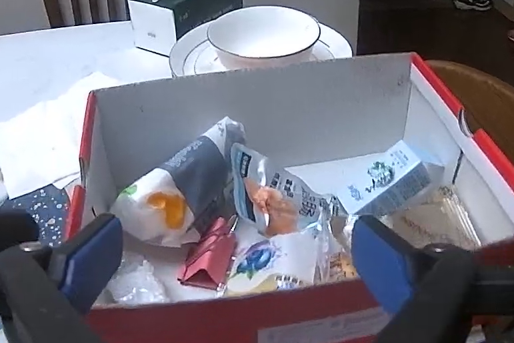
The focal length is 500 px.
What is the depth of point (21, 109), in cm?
57.2
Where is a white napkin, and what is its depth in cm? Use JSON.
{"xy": [44, 138], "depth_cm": 51.5}
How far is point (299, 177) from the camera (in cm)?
40.5
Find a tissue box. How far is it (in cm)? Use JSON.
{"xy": [183, 8], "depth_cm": 62.5}
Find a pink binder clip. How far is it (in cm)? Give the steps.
Pixel: (210, 255)
Opposite edges: (197, 287), (226, 218)
Apparent size = √((226 - 197)² + (287 - 218)²) = 75 px
Physical size ≈ 5.7 cm
Depth = focal length · physical size / apparent size = 500 · 5.7 / 75 = 38.0 cm
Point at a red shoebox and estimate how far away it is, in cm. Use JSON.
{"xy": [317, 326], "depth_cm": 24.8}
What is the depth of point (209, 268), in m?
0.35
